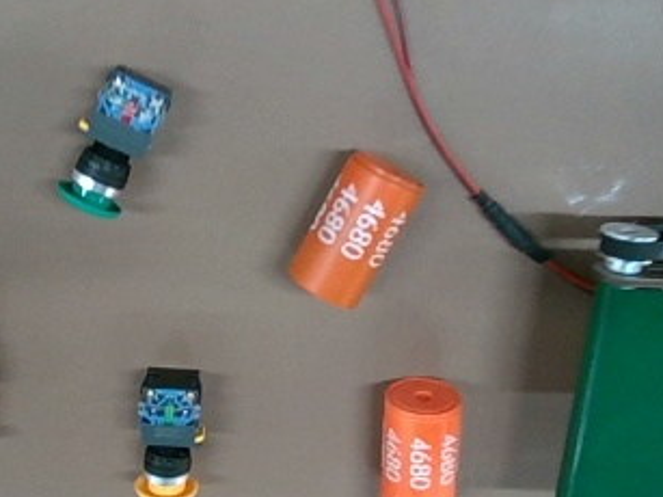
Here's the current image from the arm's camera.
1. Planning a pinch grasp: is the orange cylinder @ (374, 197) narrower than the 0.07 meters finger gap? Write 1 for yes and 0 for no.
1
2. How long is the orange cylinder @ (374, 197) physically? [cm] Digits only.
8.1
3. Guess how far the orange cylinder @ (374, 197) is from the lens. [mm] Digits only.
445
